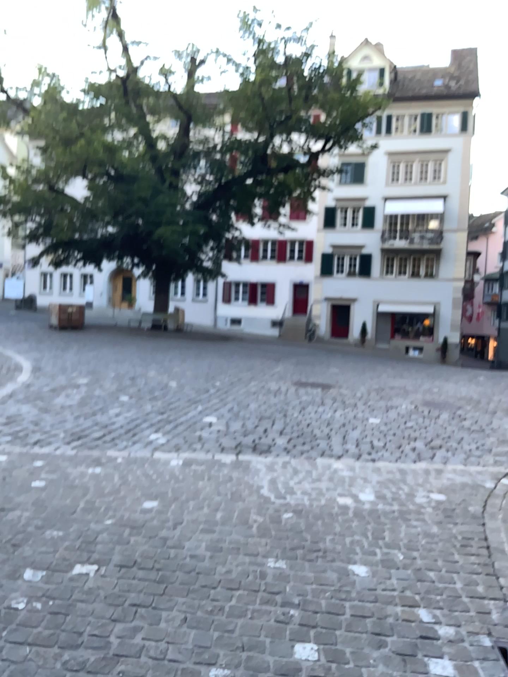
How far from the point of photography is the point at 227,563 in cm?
292

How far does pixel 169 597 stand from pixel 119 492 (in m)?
1.38

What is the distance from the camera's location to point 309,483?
14.1 feet

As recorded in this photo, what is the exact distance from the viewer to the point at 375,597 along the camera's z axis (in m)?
2.69

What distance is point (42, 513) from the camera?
3.37 meters

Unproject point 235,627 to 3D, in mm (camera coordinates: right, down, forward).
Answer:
(-72, 1219, 2348)

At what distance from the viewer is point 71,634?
2.22m

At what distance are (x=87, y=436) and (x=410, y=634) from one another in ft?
10.7

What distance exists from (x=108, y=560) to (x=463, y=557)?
6.32 ft

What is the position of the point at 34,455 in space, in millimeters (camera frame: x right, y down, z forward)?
(-1659, 940, 4324)

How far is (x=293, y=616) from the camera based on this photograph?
248 centimetres

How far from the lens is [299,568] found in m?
2.92

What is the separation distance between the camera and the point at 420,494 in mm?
4152

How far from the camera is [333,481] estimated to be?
14.4ft

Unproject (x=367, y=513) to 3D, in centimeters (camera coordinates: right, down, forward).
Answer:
(76, 120, 377)
